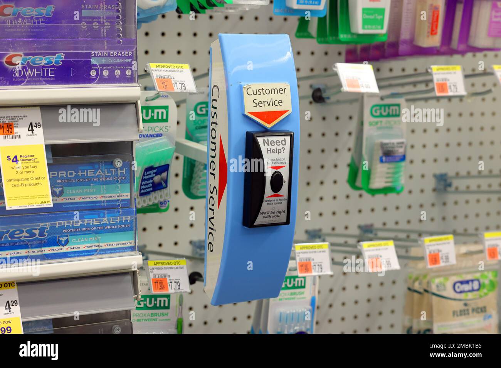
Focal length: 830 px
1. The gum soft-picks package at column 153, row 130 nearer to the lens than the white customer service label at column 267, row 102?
no
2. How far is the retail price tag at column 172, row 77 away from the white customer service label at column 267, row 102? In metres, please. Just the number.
0.141
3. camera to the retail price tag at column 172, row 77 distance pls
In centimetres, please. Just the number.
97.5
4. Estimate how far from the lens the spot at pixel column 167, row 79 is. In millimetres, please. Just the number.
970
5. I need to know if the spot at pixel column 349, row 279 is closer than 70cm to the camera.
no
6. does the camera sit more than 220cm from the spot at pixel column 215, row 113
no
